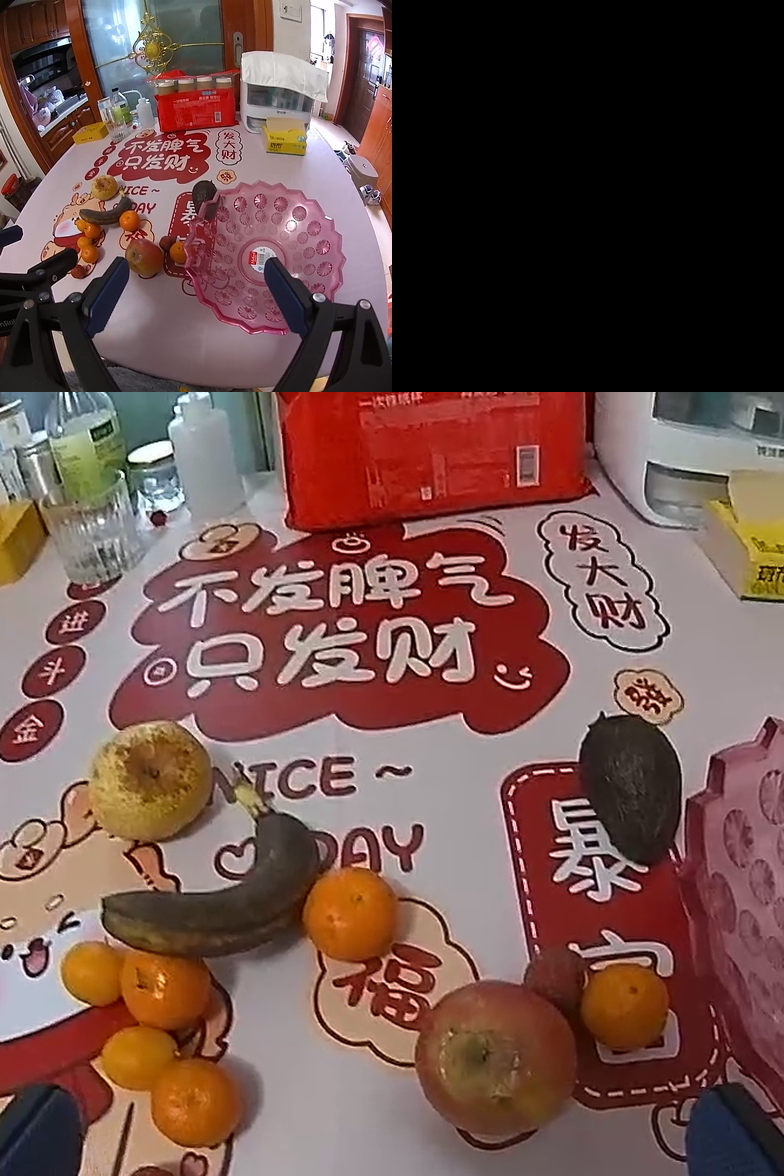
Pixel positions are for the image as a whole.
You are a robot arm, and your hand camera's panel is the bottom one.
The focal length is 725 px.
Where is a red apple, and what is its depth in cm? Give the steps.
Position in the image: (495, 1058)
Endpoints: (425, 1095), (569, 1023)
Span in the image = sqrt((569 - 425)^2 + (1095 - 1023)^2) = 161 px
Real span: about 6.6 cm
Depth = focal length * real span / span in the image = 725 * 6.6 / 161 = 29.7 cm
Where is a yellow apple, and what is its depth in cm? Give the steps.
Position in the image: (151, 780)
Endpoints: (136, 725), (165, 840)
Span in the image = sqrt((165 - 136)^2 + (840 - 725)^2) = 119 px
Real span: about 6.6 cm
Depth = focal length * real span / span in the image = 725 * 6.6 / 119 = 40.2 cm
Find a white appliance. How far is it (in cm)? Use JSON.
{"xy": [745, 400], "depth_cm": 45.2}
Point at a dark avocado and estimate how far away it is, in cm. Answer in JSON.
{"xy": [631, 786], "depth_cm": 35.3}
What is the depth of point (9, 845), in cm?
41.7
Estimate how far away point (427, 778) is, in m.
0.42
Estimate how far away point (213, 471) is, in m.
0.60
